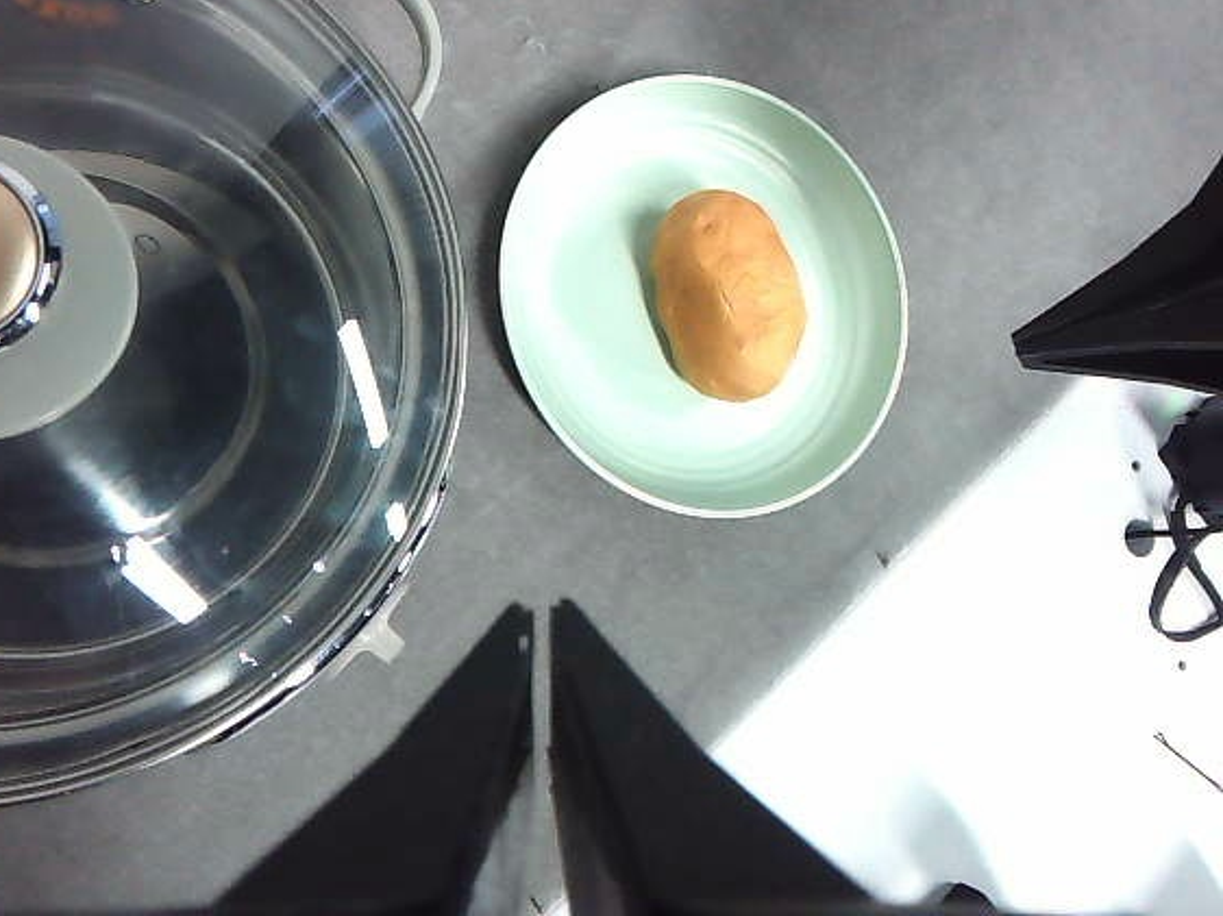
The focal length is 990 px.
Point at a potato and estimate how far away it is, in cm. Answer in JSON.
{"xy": [732, 307], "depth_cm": 42.1}
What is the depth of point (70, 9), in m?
0.273
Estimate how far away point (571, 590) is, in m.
0.434
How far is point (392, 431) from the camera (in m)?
0.301
